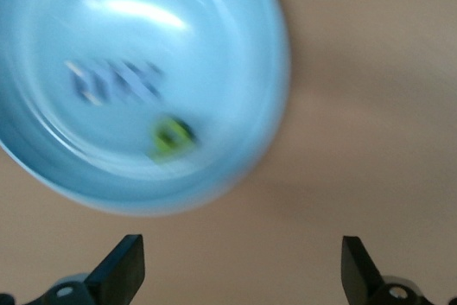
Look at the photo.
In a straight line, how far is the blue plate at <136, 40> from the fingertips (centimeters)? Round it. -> 15 cm
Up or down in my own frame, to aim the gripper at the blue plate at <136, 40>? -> up
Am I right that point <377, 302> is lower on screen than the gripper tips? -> yes
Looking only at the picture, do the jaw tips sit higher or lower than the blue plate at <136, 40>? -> lower
